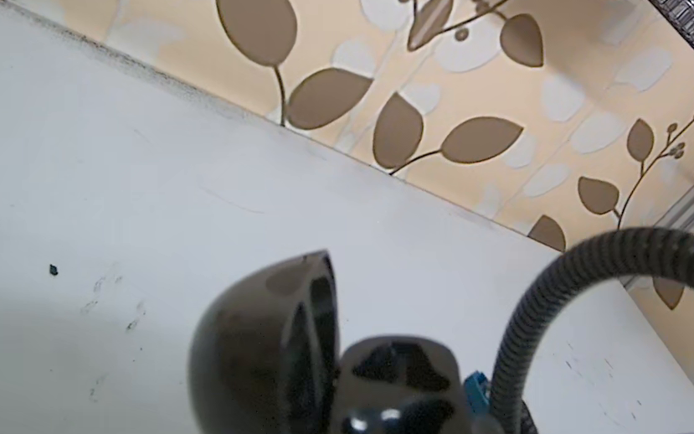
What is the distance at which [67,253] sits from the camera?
347mm

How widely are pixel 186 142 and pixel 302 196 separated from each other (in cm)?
11.5

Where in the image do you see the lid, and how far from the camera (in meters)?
(265,352), 0.079 meters

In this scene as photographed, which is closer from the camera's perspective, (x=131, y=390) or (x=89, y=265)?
(x=131, y=390)

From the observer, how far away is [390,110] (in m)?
0.660

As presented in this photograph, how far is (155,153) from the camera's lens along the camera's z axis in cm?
45.3

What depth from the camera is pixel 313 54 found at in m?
0.593

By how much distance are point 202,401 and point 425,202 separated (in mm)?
619

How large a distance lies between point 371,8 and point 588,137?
38.5cm

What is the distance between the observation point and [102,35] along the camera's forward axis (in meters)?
0.536

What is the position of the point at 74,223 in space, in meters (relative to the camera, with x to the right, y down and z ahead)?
(-0.165, 0.001, 0.364)

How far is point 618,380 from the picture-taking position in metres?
0.665

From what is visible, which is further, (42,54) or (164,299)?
(42,54)

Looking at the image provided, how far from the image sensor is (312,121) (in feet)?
2.125

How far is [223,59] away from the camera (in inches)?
22.63

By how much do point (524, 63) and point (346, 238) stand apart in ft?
1.046

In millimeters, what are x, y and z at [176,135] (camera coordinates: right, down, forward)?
(-142, -67, 484)

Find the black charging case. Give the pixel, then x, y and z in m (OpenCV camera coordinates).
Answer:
(382, 413), at (0.005, 0.024, 0.081)
